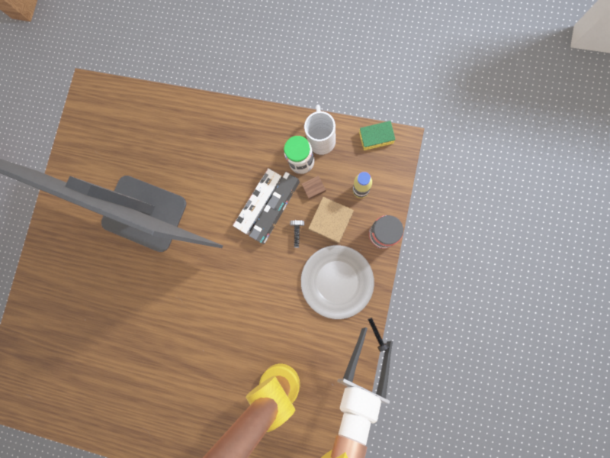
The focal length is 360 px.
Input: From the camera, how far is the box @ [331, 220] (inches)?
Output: 37.6
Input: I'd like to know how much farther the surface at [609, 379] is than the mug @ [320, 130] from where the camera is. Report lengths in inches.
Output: 16.7
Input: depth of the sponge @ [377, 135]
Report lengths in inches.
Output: 38.7
